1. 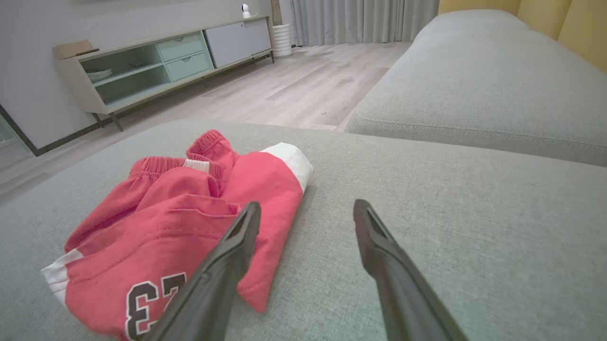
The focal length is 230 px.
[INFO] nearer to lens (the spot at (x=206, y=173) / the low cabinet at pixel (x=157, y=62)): the spot at (x=206, y=173)
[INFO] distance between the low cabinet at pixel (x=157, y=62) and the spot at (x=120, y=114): 57.6 cm
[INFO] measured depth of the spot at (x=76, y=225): 26.4 cm
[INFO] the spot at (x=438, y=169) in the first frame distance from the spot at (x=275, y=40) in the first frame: 324.9 cm
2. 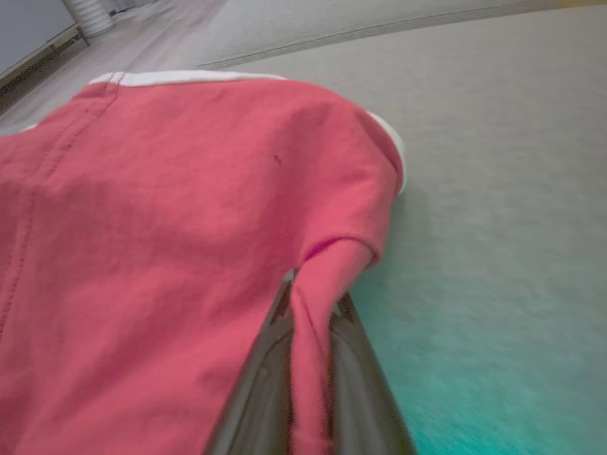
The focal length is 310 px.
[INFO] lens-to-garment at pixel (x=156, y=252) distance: 10.3 cm
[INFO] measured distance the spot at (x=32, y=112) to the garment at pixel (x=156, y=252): 221.5 cm
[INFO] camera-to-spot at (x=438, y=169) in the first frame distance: 24.8 cm
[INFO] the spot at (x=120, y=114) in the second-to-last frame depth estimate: 194.9 cm
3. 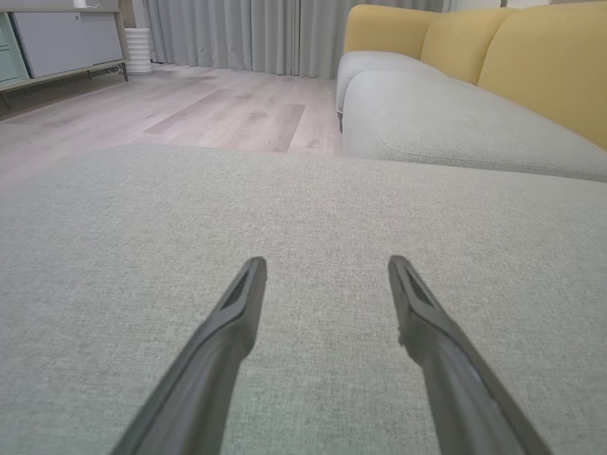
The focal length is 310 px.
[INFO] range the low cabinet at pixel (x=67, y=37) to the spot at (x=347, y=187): 248.1 cm
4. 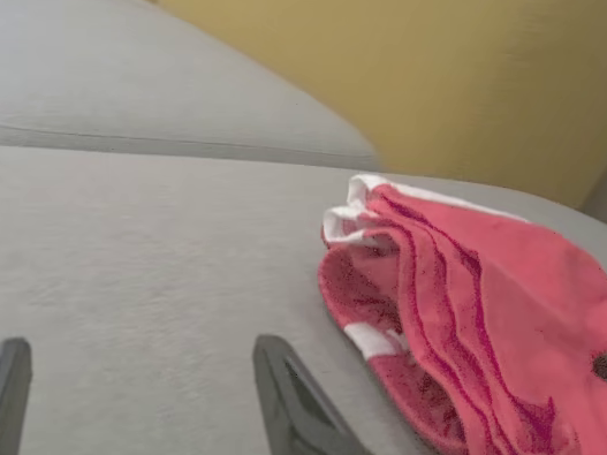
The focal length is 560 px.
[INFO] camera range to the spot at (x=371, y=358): 23.8 cm
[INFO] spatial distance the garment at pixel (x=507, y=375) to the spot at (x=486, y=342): 1.4 cm
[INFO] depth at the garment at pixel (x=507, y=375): 22.1 cm
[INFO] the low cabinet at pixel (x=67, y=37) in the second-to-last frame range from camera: 195.4 cm
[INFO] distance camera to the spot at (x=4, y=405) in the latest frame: 7.8 cm
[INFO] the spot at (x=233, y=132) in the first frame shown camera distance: 41.3 cm
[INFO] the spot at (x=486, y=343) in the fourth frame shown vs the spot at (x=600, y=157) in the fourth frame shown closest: the spot at (x=486, y=343) in the fourth frame shown
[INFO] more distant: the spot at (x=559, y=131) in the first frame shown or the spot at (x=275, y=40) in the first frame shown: the spot at (x=275, y=40) in the first frame shown
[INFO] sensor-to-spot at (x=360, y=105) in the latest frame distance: 92.1 cm
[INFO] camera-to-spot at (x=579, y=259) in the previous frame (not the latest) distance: 21.7 cm
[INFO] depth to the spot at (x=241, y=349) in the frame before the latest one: 8.2 cm
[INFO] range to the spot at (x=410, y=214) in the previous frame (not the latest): 26.4 cm
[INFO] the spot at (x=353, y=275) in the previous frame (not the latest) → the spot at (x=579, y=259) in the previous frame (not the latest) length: 18.0 cm
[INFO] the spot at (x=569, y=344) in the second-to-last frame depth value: 15.9 cm
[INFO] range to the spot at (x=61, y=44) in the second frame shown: 238.3 cm
